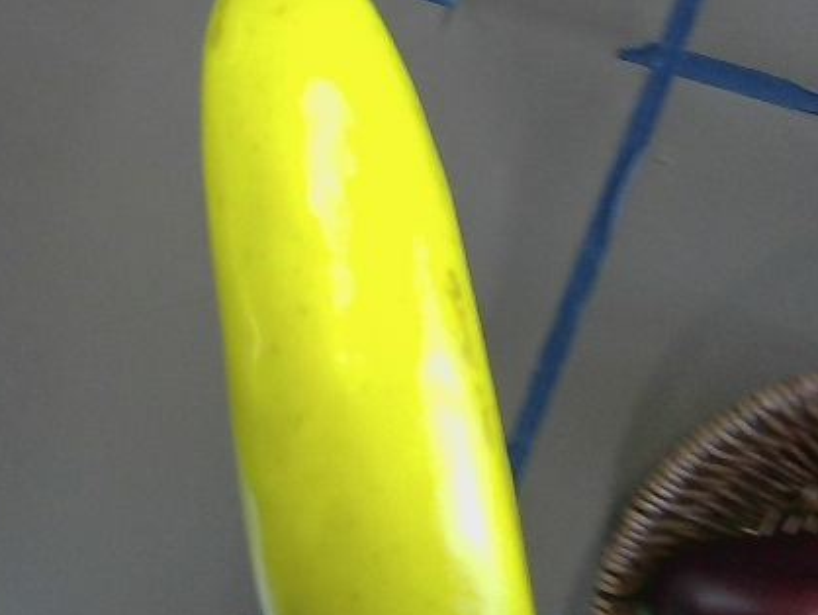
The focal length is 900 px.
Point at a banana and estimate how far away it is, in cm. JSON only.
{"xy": [378, 490], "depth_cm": 11.1}
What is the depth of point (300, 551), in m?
0.11
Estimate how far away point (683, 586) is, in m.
0.33
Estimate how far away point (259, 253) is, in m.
0.12
